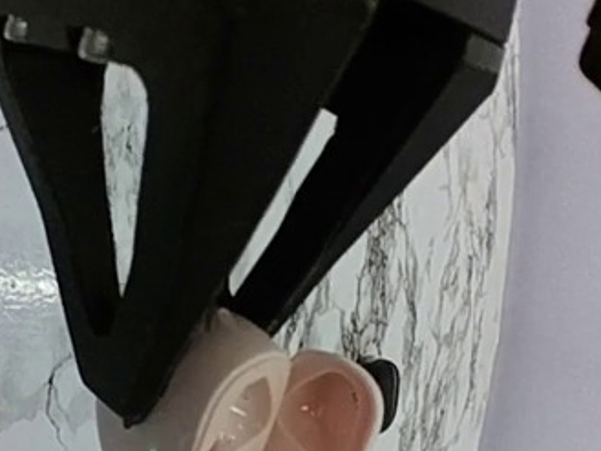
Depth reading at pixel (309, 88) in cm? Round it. 7
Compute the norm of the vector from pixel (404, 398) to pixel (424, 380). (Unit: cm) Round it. 4
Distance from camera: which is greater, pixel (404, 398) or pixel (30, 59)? pixel (404, 398)
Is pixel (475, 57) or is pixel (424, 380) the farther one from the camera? pixel (424, 380)
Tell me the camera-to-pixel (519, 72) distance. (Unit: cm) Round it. 73
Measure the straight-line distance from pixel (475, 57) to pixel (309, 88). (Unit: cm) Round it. 4
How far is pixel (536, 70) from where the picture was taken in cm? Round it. 72
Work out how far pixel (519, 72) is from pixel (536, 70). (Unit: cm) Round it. 2
